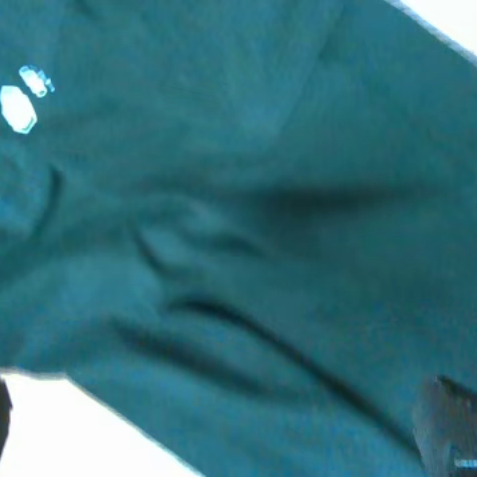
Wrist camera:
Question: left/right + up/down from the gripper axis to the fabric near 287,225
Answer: Go 4.8 cm right and 3.7 cm down.

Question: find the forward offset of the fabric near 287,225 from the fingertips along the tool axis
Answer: Close to 18.7 cm.

